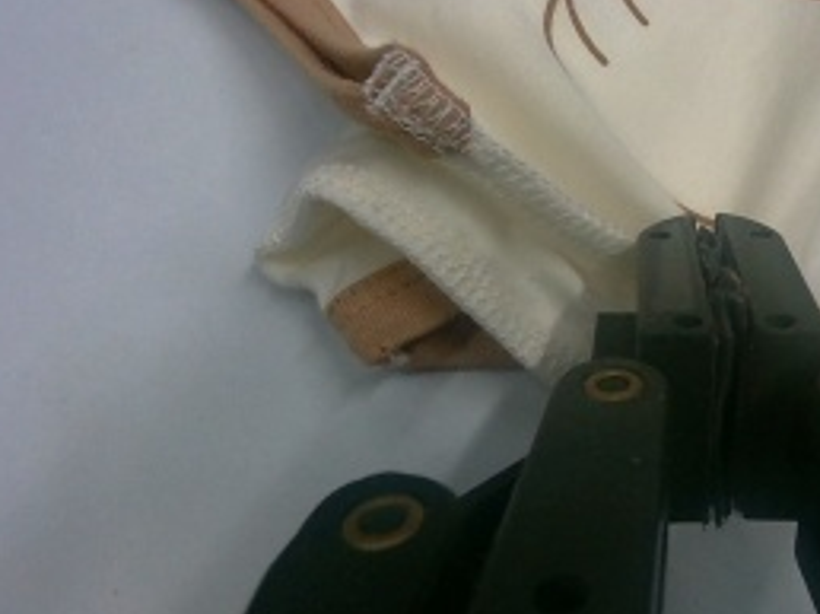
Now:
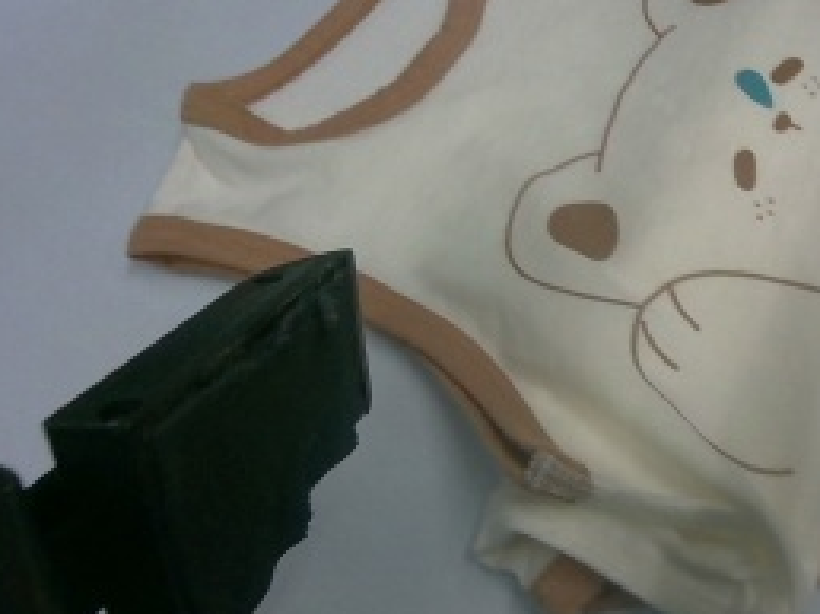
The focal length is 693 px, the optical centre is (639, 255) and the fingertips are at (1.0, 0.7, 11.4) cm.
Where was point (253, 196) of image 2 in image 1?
out of view
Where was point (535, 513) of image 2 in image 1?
[362, 179]
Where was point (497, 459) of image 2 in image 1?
[317, 80]
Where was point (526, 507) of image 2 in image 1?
[351, 169]
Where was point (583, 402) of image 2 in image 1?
[462, 66]
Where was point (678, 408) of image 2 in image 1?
[599, 111]
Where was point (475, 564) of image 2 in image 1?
[261, 281]
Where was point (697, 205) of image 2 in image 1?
out of view
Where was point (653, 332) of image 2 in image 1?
[580, 9]
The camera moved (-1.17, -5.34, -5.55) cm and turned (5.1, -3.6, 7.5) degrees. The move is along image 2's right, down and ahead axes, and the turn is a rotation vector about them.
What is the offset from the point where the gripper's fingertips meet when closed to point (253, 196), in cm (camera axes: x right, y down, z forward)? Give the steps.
Match in image 1: out of view, so can't triangulate
Depth ≈ 20.6 cm
Right of the camera = (x − centre x) × depth ÷ focal length = (253 − 639) × 20.6 ÷ 693 = -11.5 cm
Down from the camera = (y − centre y) × depth ÷ focal length = (196 − 255) × 20.6 ÷ 693 = -1.8 cm
Offset = (right, down, depth) − fingertips = (-11.5, -1.8, 20.6) − (1.0, 0.7, 11.4) = (-12.5, -2.5, 9.2) cm
Would closing now pinch that exact spot? no
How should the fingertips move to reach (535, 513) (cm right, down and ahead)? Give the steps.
Match in image 1: (362, 179)
Lens distortion: small
Corrected for the turn = (362, 179) rotated by (-5.1, 3.6, -7.5) degrees = (409, 275)
Shift in y = 275 − 513 = -238 px
Pixels from centre = 275 − 255 = 20 px
Depth = (focal length × move down − pixels from centre × move ahead) ÷ shift = (693 × (-5.34) − 20 × (-5.55)) ÷ (-238) = (-3700.62 − (-111)) ÷ (-238) = -3589.62 ÷ (-238) = 15.1 cm
Right of the camera = (x − centre x) × depth ÷ focal length = (535 − 639) × 15.1 ÷ 693 = -2.3 cm
Down from the camera = (y − centre y) × depth ÷ focal length = (513 − 255) × 15.1 ÷ 693 = 5.6 cm
Offset = (right, down, depth) − fingertips = (-2.3, 5.6, 15.1) − (1.0, 0.7, 11.4) = (-3.3, 4.9, 3.7) cm
Would closing now pinch that exact spot? no
